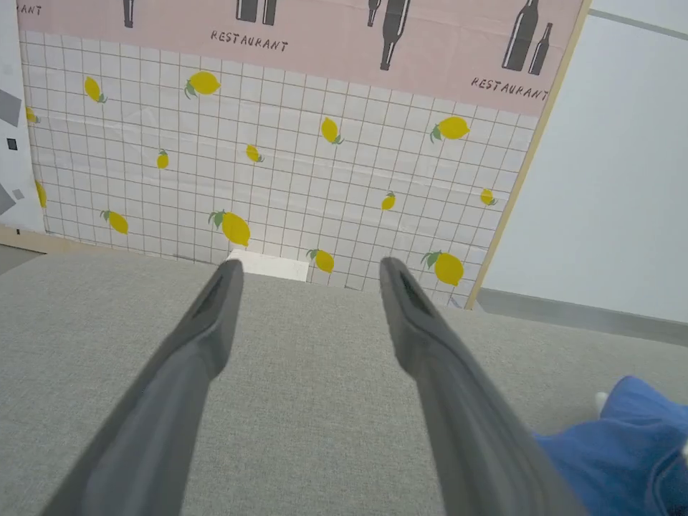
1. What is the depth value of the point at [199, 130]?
Estimated at 81.1 cm.
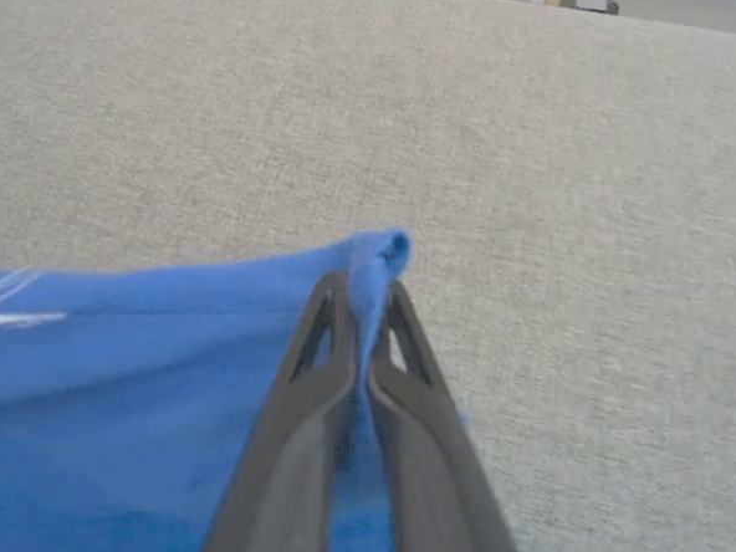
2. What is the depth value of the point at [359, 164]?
Estimated at 24.7 cm.
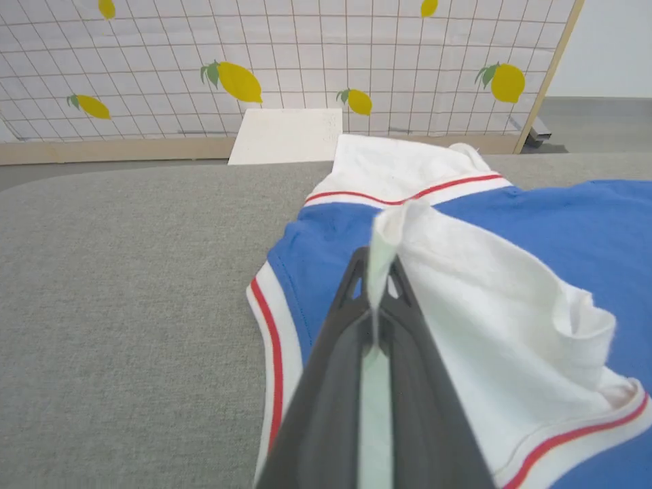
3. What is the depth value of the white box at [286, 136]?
Estimated at 69.6 cm.
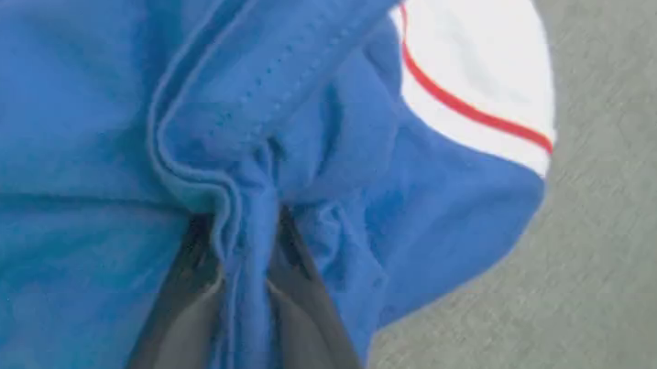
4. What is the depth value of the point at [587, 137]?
Estimated at 21.6 cm.
